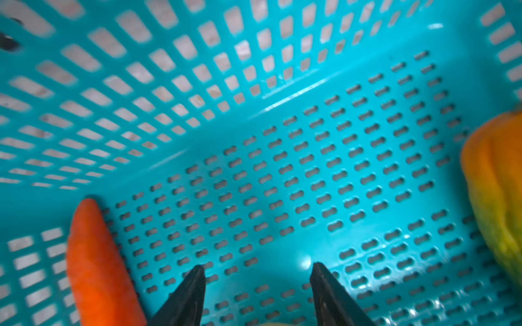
Prompt: What lateral offset separates the carrot at x=95, y=260 from the gripper's fingertips?
[1] 0.103 metres left
[2] 0.103 metres right
Response: 1

Prompt: Report fingertip-to-basket at x=254, y=141 range.
[1] 0.038 metres
[2] 0.077 metres
Response: 2

Prompt: how far in front of the tool tip is the carrot at x=95, y=260, along the approach
[1] 0.043 metres
[2] 0.021 metres
Response: 2

